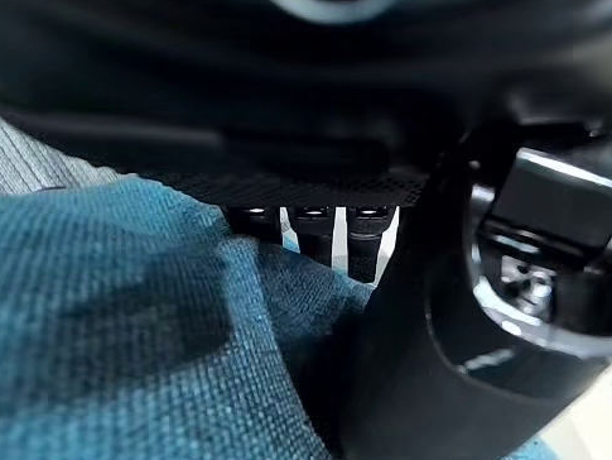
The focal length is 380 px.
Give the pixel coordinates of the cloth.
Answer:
(117, 374)

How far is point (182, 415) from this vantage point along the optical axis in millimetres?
67

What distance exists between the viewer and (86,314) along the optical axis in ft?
0.25

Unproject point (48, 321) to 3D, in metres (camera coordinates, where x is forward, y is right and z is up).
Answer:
(0.073, -0.046, -0.017)

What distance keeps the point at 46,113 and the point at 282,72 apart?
0.04m

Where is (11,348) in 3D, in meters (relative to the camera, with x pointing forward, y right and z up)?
(0.068, -0.048, -0.020)

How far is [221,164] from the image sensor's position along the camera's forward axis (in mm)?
69

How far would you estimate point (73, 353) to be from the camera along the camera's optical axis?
7.0cm

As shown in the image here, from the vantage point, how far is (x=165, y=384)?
70 millimetres

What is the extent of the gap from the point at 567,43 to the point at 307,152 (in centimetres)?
3.7

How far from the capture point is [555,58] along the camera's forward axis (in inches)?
1.74

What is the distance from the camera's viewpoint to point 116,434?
6.3cm

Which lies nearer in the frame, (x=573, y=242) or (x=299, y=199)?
(x=573, y=242)

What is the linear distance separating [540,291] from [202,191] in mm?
64

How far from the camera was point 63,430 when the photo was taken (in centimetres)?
6.5
